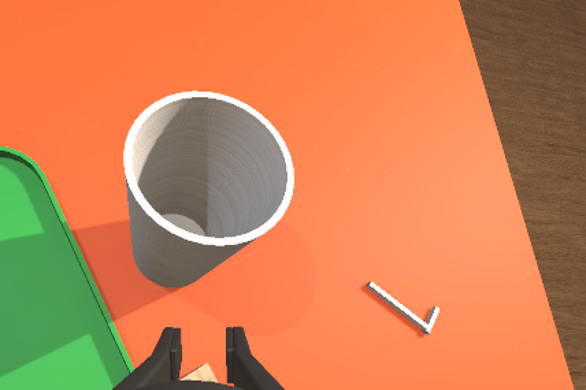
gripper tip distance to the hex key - 18.0cm
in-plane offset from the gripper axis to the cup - left 0.4cm and up 4.7cm
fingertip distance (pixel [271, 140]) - 9.0cm
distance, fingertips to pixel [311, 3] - 34.0cm
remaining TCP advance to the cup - 9.3cm
